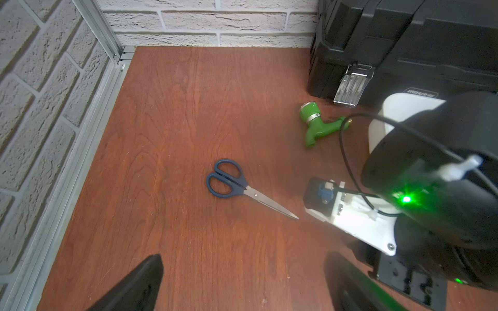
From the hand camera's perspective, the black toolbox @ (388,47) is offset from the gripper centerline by 11.3 cm up.
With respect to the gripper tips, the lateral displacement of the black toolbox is 23.4 cm to the right.
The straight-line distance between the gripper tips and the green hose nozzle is 30.1 cm.
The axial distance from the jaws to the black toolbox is 27.1 cm.
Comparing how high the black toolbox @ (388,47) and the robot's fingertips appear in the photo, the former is higher.
